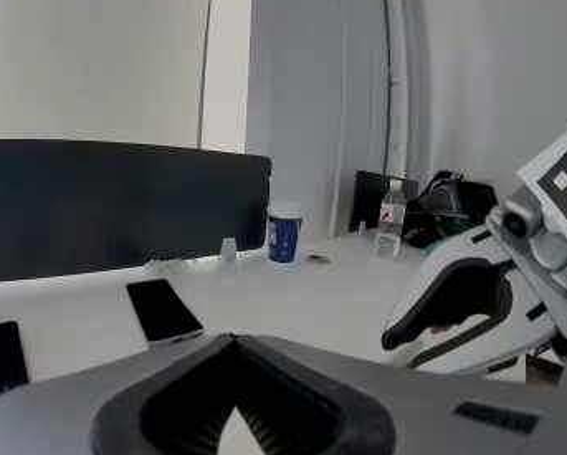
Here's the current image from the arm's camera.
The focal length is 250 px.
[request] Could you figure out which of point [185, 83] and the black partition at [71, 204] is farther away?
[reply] point [185, 83]
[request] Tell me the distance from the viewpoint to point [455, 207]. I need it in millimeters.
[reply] 939
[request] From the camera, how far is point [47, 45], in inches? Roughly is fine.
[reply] 14
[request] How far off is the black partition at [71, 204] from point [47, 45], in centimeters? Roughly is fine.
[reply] 50
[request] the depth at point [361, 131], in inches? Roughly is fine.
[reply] 46
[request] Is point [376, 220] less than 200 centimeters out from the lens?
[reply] Yes.
